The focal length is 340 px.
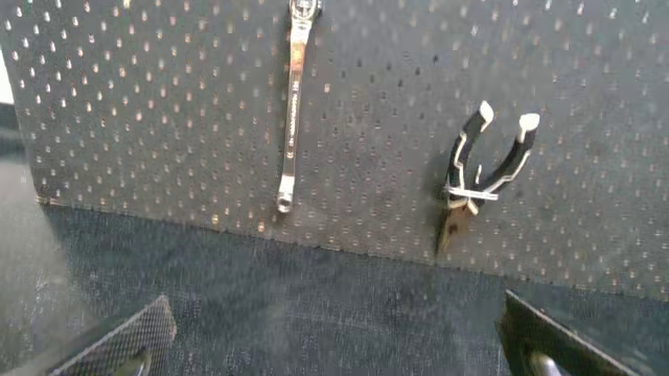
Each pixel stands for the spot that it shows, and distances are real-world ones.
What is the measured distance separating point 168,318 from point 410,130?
0.266 meters

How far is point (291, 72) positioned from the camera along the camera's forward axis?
11.31 inches

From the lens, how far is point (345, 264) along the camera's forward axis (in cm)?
35.4

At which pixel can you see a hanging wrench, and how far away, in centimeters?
[294, 104], 30.3 centimeters

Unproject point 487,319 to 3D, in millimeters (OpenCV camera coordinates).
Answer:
(149, 121, 313)

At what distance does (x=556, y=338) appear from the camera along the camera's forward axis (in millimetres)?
70

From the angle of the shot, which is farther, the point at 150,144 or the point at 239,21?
the point at 150,144

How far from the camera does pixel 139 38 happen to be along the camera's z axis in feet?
0.999

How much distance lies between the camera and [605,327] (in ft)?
1.058

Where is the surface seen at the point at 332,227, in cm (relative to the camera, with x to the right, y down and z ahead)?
(0.6, 4.1, 36.4)

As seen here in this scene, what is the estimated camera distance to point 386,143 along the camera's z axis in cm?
32.3

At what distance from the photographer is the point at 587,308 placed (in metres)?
0.341

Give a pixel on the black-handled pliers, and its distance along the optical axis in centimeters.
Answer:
(507, 167), 28.2 centimeters

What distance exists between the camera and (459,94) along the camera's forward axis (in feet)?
0.983

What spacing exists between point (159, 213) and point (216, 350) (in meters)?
0.188

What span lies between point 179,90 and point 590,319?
1.493ft

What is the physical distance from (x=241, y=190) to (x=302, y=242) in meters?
0.087

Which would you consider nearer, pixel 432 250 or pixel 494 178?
pixel 494 178

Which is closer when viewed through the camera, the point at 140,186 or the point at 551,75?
the point at 551,75
